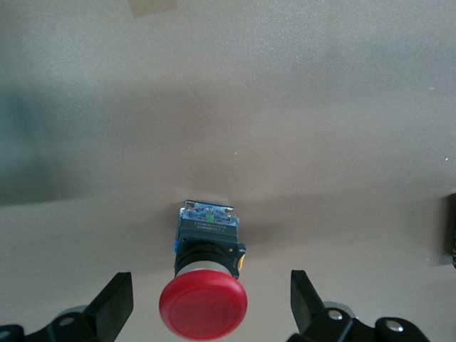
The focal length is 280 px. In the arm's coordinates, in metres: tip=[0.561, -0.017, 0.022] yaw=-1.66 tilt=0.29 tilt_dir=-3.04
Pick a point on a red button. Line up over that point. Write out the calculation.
Red button: at (204, 303)
Going straight down, the gripper lands at: (212, 244)
Error right in the image ≈ -0.003 m
Error up in the image ≈ 0.023 m, after correcting for the viewing angle (in raw pixels, the point is below the landing spot)
Image right, in the arm's axes = (cos(yaw), sin(yaw)) = (cos(-1.66), sin(-1.66)) = (-0.089, -0.996)
Image up, in the arm's axes = (-sin(yaw), cos(yaw)) = (0.996, -0.089)
Move = error right · image right + error up · image up = -0.003 · (-0.089, -0.996) + 0.023 · (0.996, -0.089) = (0.023, 0.001) m
Target = tip + move = (0.561, -0.017) + (0.023, 0.001) = (0.584, -0.016) m
Distance to move = √(0.023² + 0.001²) = 0.023 m
Lined up already (within 0.02 m)? 0.023 ≥ 0.02, so no
